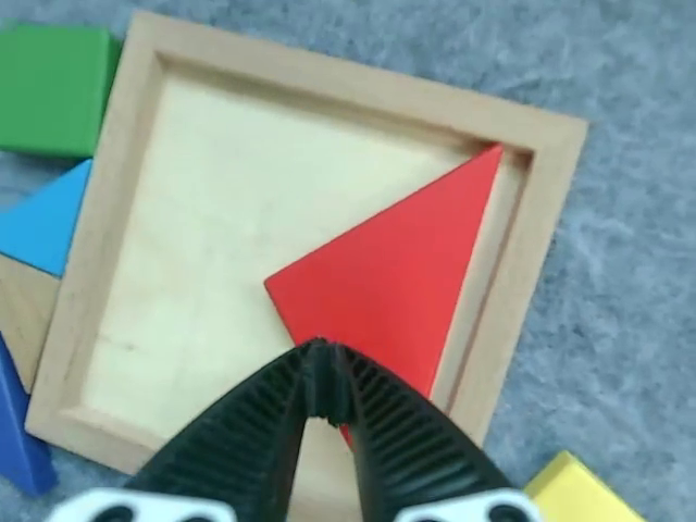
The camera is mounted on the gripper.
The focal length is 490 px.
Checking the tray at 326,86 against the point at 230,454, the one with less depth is the point at 230,454.
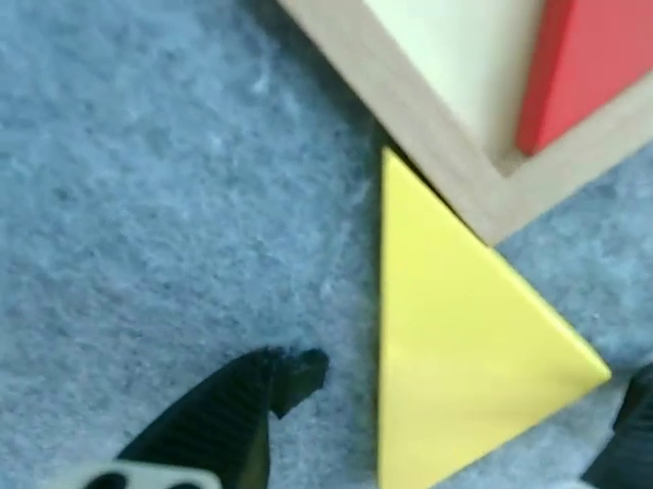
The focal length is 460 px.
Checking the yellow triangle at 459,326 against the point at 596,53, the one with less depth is the point at 596,53.
